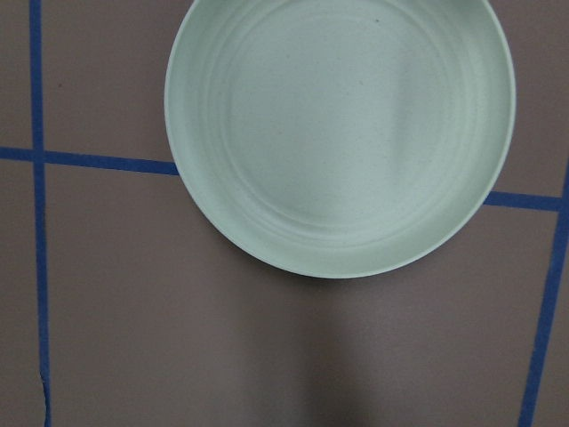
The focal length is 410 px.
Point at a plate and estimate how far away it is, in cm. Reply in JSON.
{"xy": [339, 128], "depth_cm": 29.7}
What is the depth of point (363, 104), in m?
0.292
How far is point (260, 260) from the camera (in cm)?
32.6
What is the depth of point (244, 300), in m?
0.334
